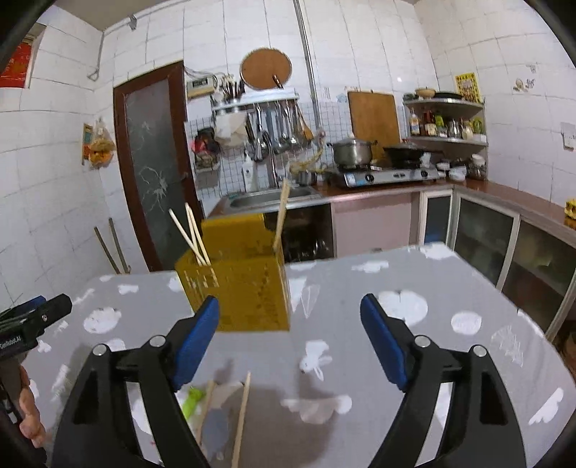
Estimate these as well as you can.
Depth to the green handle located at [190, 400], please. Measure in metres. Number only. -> 0.19
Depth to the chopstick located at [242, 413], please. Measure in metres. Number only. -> 0.19
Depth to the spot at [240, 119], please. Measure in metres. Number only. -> 1.24
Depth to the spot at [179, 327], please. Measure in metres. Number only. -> 0.08
